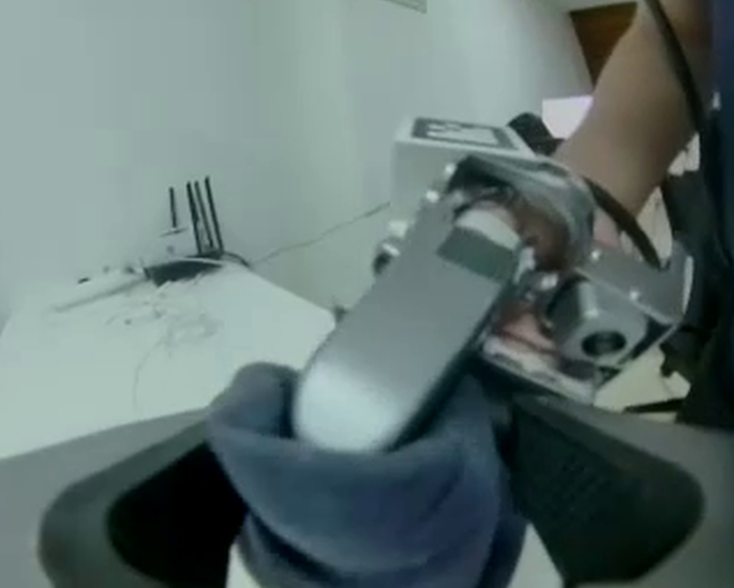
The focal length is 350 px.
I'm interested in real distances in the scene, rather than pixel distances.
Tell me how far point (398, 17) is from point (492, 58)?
1.008m

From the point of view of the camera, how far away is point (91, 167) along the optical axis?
0.743 m

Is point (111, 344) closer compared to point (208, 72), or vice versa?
point (111, 344)

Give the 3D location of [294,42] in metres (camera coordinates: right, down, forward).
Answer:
(-0.264, -0.889, 1.023)

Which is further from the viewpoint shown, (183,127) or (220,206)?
(220,206)

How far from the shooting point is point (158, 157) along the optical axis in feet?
2.810

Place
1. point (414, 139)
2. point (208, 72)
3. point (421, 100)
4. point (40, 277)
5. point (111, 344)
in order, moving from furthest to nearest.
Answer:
point (421, 100) → point (208, 72) → point (40, 277) → point (111, 344) → point (414, 139)

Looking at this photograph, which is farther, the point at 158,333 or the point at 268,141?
the point at 268,141

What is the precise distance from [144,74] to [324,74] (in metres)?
0.569

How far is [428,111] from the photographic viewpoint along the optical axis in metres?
1.284

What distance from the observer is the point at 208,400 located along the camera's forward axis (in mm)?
402

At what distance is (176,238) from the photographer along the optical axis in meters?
0.760

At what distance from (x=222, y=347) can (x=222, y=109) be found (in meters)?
0.812

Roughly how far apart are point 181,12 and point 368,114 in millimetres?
687

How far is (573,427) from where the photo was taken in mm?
71

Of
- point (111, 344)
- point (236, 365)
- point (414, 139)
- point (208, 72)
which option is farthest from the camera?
point (208, 72)

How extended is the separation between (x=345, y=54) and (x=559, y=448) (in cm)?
120.2

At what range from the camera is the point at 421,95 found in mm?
1237

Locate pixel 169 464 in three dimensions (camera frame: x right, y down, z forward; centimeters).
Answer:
(-3.5, 3.2, 5.7)

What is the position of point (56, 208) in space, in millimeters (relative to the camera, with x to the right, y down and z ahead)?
(-816, -193, 712)

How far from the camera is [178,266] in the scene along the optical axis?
0.754 meters

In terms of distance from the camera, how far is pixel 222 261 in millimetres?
833

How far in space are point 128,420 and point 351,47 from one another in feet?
3.818
